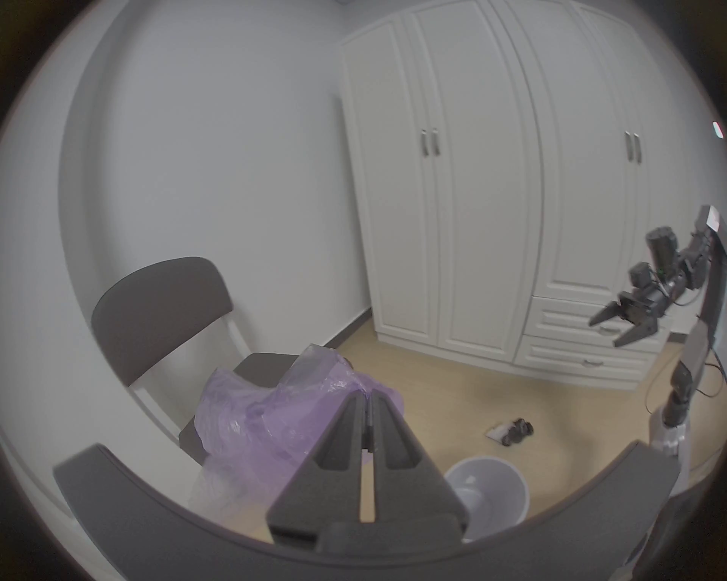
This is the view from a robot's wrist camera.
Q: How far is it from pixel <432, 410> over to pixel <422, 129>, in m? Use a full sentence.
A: The actual distance between pixel <432, 410> and pixel <422, 129> is close to 1.173 meters.
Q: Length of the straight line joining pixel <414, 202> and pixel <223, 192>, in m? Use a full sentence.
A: The direct distance between pixel <414, 202> and pixel <223, 192> works out to 0.766 meters.
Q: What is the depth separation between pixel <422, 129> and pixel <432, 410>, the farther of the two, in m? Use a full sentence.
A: Pixel <432, 410> is farther from the camera than pixel <422, 129> by 0.129 meters.
